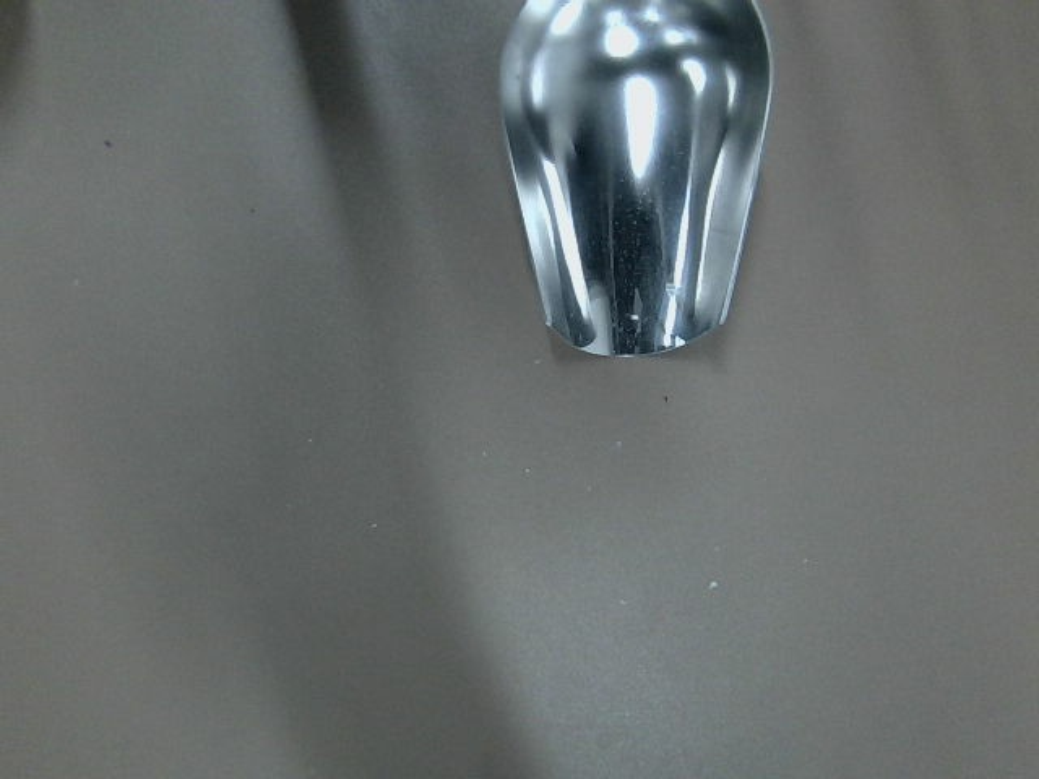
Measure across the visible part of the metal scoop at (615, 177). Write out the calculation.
True size ≈ 9.2 cm
Endpoints: (515, 177), (755, 177)
Apparent size = 755 − 515 = 240 px
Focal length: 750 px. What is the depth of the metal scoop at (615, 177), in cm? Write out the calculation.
Distance from the camera = focal length × true size ÷ apparent size = 750 × 9.2 ÷ 240 = 28.7 cm
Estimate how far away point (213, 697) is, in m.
0.313
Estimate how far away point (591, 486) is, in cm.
31.0
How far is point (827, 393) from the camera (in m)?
0.309
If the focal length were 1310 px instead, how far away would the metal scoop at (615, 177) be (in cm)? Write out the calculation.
Distance from the camera = focal length × true size ÷ apparent size = 1310 × 9.2 ÷ 240 = 50.2 cm
